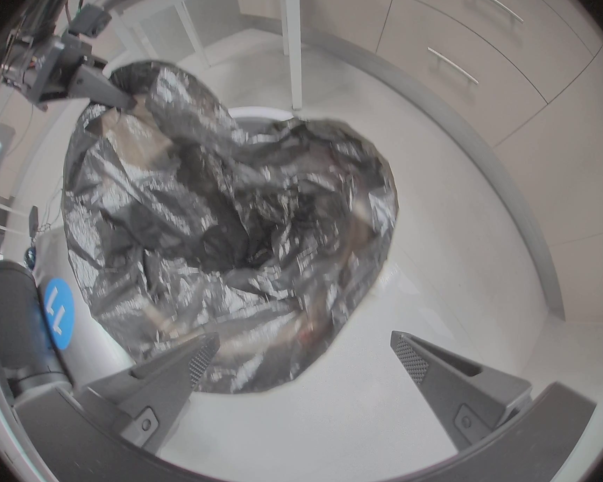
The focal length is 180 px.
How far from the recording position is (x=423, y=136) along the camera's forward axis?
0.439 m

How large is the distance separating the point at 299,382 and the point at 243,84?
86.6cm

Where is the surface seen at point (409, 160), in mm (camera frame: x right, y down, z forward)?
(290, -217, 419)

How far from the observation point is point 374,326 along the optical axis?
346 millimetres

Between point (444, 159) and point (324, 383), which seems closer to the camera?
point (324, 383)

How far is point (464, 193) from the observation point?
40.5 centimetres

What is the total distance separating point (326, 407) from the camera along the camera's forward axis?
0.309 metres

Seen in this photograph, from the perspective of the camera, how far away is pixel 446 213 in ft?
1.289

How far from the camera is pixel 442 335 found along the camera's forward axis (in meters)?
0.339

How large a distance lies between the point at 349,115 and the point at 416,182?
265 mm

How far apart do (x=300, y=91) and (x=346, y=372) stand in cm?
67.7

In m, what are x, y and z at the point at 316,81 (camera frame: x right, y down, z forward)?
(0.051, -0.526, 0.479)

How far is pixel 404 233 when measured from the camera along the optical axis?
0.382m

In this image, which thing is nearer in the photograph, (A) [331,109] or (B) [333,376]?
(B) [333,376]

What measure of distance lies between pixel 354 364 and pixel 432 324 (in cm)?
21.0

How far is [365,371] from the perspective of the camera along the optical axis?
0.327 meters

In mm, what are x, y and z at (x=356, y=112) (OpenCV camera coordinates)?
(161, -375, 450)

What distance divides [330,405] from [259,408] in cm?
16.1

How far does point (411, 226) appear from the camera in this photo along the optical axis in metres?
0.386

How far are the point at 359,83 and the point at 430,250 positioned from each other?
1.889 feet

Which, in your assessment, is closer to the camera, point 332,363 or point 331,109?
point 332,363
